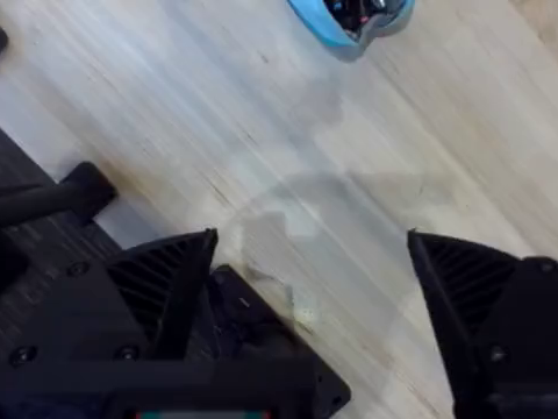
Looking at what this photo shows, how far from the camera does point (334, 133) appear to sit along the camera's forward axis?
42.1 cm

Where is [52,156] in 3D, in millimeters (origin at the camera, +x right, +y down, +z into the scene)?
(-225, -53, 441)

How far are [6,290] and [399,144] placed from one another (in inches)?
51.59

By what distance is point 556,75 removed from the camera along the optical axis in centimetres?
40.0

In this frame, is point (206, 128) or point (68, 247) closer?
point (206, 128)

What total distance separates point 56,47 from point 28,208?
0.180m

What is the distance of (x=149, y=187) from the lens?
44.0 cm

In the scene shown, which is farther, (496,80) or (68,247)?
(68,247)

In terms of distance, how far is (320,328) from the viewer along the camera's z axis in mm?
452

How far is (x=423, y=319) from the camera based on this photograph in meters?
0.445

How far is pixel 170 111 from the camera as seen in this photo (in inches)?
16.81

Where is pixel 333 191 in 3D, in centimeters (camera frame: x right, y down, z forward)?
(5.5, -1.8, 43.0)

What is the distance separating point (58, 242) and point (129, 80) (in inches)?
39.64

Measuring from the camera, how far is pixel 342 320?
0.449 meters

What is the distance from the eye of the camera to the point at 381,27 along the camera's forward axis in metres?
0.382

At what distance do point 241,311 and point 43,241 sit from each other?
1053 millimetres

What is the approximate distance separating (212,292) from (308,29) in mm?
275

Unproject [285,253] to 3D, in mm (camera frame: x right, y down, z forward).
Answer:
(7, 45, 442)

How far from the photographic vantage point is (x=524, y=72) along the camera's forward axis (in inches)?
15.79

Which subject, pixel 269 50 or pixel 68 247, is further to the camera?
pixel 68 247

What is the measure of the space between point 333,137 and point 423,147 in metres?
0.092
